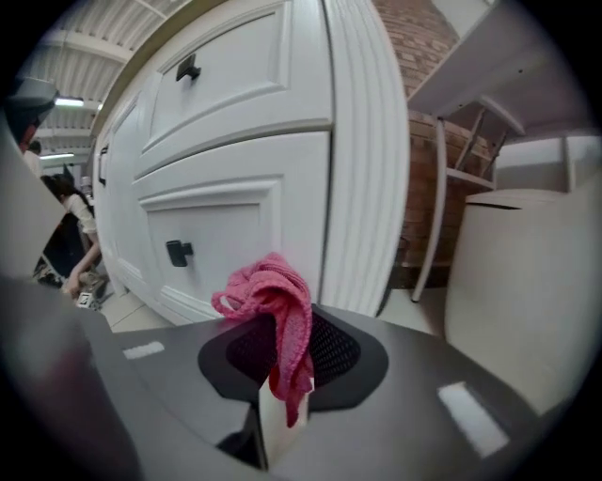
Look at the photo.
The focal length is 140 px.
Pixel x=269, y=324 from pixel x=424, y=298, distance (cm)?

75.8 centimeters.

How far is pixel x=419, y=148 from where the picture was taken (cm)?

43.2 centimeters.

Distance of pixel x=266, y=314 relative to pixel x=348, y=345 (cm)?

5.1 centimeters.

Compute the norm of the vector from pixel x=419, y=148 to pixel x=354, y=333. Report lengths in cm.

73.3 centimeters.

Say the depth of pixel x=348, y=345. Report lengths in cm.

5.8 centimeters.

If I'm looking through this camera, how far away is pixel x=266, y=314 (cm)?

8.3 centimeters.

